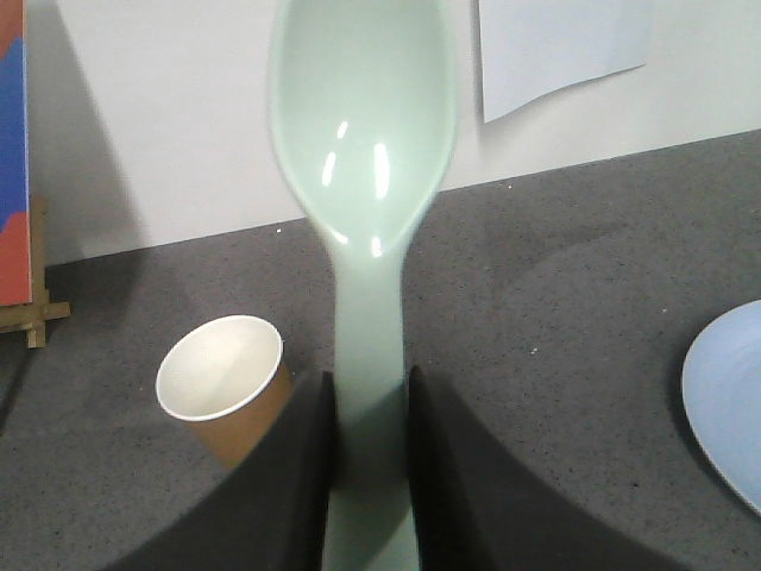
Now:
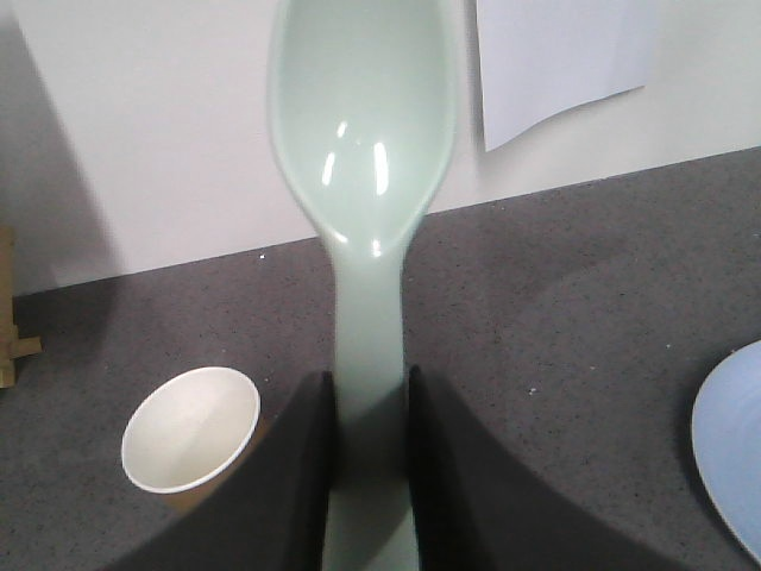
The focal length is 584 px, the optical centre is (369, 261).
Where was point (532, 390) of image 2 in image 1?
[534, 350]
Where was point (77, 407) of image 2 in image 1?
[106, 365]
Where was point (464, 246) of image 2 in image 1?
[472, 221]
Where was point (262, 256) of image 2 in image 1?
[279, 230]
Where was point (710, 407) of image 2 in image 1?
[700, 361]
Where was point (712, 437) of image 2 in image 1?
[702, 388]
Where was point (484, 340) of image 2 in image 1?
[490, 306]
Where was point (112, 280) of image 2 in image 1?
[136, 252]
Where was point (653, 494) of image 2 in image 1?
[645, 440]
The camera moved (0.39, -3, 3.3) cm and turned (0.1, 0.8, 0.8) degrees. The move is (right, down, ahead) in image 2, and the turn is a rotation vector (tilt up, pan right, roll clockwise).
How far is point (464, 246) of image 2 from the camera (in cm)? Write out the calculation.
Same point in image 1: (472, 221)
Lens distortion: small
With the camera's turn undone = (472, 221) rotated by (-0.1, -0.8, -0.8) degrees = (463, 221)
Disparity in y = 221 − 246 = -25 px
Pixels from centre = 221 − 261 = -40 px
Depth = (focal length × move down − pixels from centre × move ahead) ÷ disparity = (584 × (-3) − (-40) × 3.3) ÷ (-25) = (-1752 − (-132)) ÷ (-25) = -1620 ÷ (-25) = 64.8 cm
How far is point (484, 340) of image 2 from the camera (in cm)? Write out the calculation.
Same point in image 1: (490, 306)
Lens distortion: small
With the camera's turn undone = (490, 306) rotated by (-0.1, -0.8, -0.8) degrees = (482, 305)
Disparity in y = 305 − 340 = -35 px
Pixels from centre = 305 − 261 = 44 px
Depth = (focal length × move down − pixels from centre × move ahead) ÷ disparity = (584 × (-3) − 44 × 3.3) ÷ (-35) = (-1752 − 145.2) ÷ (-35) = -1897.2 ÷ (-35) = 54.2 cm
